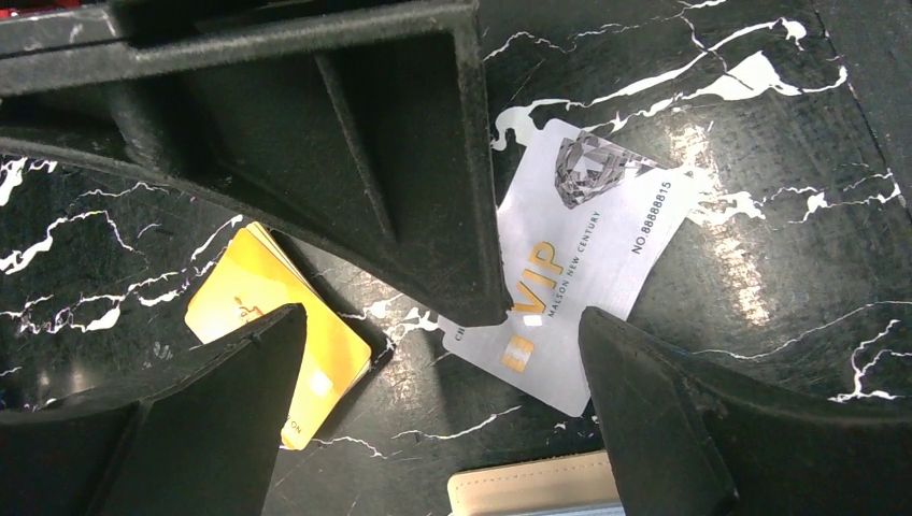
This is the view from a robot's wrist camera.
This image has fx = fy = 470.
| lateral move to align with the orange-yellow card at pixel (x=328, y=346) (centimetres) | left: 5 |
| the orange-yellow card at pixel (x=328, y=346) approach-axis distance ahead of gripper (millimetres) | 11 |
